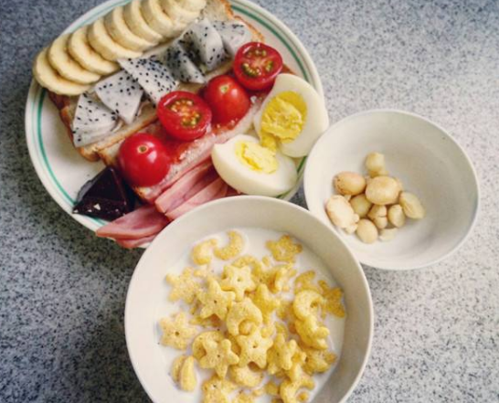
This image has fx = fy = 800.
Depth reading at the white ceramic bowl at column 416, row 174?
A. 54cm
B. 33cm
A
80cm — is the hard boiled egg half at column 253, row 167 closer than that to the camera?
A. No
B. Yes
B
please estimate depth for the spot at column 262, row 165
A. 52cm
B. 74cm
A
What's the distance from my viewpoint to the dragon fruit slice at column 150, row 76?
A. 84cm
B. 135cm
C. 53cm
C
